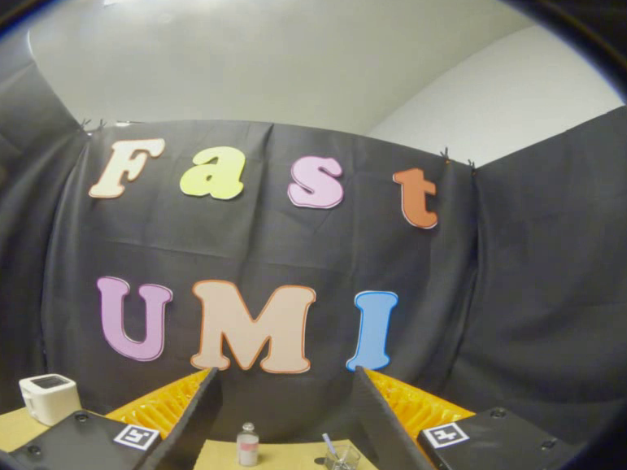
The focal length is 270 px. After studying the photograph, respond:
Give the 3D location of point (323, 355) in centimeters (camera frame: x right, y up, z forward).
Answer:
(3.7, -41.7, 73.1)

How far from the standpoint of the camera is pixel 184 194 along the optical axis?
0.79 meters

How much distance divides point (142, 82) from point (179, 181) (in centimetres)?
163.6

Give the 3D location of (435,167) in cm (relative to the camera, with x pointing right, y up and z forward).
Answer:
(54.1, 34.6, 104.6)

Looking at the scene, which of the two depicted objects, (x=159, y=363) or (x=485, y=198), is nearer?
(x=159, y=363)

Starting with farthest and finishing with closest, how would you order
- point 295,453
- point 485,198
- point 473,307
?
point 485,198, point 473,307, point 295,453

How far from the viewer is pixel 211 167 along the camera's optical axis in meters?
0.84

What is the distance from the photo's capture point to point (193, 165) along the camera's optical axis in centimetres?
83.0

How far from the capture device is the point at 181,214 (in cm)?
76.9

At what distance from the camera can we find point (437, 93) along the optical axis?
5.177ft

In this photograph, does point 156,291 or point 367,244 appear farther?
point 367,244

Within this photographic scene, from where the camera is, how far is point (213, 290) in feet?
2.39

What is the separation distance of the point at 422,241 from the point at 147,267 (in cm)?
93.8

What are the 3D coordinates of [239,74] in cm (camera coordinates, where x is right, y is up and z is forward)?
(-53.5, 147.9, 167.1)

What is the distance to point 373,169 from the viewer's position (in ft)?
3.27

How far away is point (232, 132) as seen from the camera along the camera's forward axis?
91.4 centimetres

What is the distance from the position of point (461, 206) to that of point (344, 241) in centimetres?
55.3

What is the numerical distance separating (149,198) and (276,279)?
1.740 ft

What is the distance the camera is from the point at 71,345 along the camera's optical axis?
0.53 metres

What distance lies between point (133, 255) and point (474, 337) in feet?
3.92

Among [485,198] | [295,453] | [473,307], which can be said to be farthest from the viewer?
[485,198]

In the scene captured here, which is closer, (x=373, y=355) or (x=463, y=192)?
(x=373, y=355)

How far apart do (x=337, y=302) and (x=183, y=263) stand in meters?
0.50
